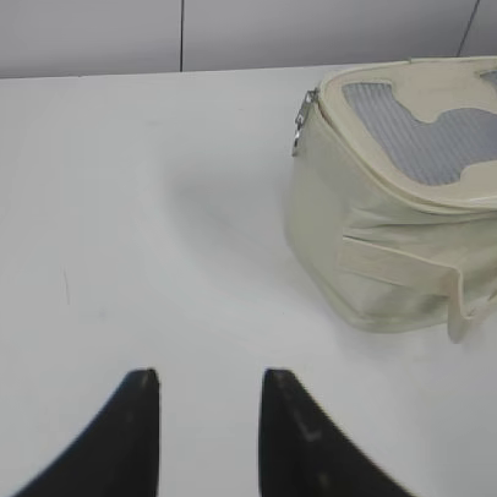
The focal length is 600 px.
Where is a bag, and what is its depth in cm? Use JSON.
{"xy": [442, 168], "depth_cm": 34.7}
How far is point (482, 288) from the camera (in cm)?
41.7
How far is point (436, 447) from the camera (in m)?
0.384
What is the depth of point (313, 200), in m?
0.416
